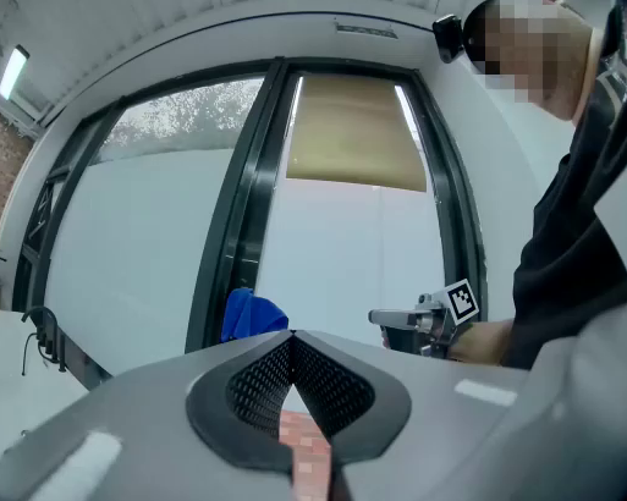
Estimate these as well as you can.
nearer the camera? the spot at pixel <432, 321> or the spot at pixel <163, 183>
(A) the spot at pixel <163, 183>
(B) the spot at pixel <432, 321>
B
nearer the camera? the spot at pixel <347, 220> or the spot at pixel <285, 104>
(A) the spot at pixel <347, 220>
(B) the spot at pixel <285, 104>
A
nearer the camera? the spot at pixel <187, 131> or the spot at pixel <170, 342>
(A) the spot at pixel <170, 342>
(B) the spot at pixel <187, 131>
A
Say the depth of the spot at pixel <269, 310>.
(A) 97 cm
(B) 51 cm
B
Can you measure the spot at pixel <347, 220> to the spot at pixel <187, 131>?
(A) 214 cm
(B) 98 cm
B
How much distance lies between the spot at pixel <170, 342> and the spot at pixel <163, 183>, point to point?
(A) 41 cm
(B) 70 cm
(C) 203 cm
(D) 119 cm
B
